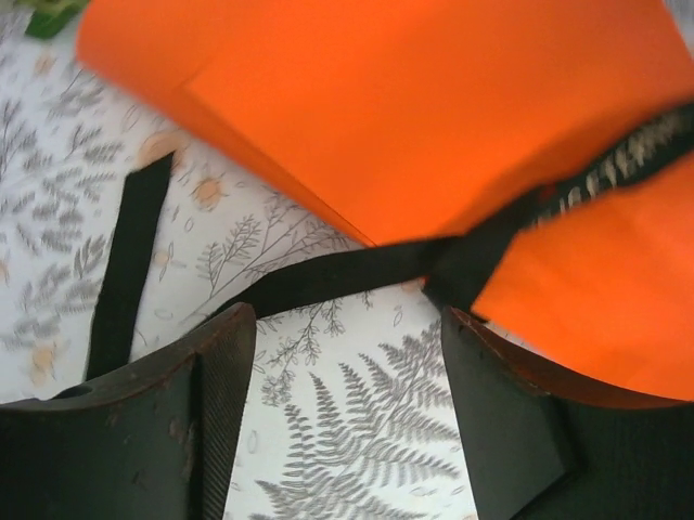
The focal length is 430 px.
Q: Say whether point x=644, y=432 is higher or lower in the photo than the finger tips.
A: lower
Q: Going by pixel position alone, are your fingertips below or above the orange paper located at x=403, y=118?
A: below
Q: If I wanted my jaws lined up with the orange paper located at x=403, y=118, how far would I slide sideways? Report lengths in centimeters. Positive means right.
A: 2.8
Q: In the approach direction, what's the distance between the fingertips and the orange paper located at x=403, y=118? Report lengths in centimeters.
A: 11.2
